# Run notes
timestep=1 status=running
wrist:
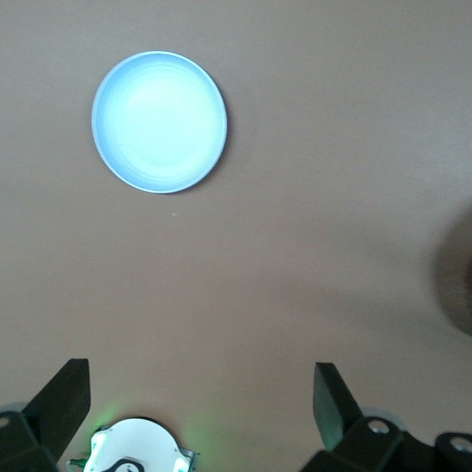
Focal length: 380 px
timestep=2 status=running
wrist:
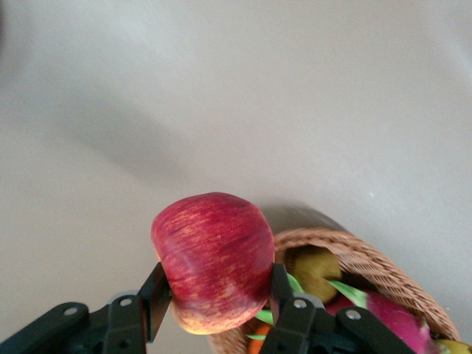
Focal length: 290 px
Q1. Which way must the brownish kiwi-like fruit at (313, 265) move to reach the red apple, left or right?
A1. left

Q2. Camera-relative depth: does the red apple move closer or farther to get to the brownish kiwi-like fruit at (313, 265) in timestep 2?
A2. farther

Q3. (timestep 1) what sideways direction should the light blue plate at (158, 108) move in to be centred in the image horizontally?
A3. right

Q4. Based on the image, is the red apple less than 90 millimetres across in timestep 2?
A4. yes

